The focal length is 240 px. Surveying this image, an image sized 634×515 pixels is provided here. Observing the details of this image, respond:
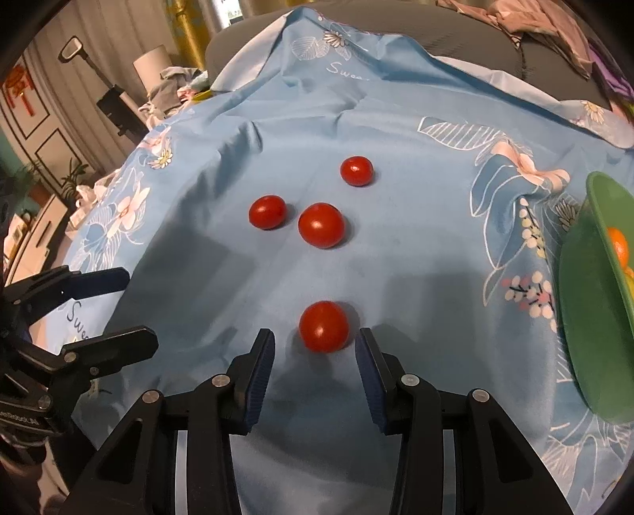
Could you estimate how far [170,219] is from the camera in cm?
18.0

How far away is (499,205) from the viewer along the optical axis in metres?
0.145

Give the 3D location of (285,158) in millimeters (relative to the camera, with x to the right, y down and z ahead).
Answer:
(-32, -120, 238)

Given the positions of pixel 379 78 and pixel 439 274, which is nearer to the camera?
pixel 439 274

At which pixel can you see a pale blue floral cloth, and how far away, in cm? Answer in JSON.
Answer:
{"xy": [417, 285], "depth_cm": 14.7}

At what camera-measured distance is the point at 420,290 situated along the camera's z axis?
144 millimetres

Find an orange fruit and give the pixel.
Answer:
[618, 244]

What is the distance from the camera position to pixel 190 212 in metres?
0.194

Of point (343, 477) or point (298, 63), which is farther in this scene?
point (298, 63)

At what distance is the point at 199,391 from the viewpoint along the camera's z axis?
0.223ft

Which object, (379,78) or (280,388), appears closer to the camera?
(280,388)

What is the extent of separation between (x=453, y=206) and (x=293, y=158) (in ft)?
0.538

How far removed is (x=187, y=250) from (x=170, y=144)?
0.236 metres

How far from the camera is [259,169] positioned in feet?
0.777

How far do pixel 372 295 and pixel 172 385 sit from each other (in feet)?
0.427

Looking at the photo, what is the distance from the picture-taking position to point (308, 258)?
0.559 ft

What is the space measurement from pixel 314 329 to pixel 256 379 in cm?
4.8

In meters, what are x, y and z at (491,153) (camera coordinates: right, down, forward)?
(0.165, -0.110, 0.164)

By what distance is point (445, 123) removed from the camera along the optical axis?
18.5cm

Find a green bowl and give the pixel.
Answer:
(581, 301)
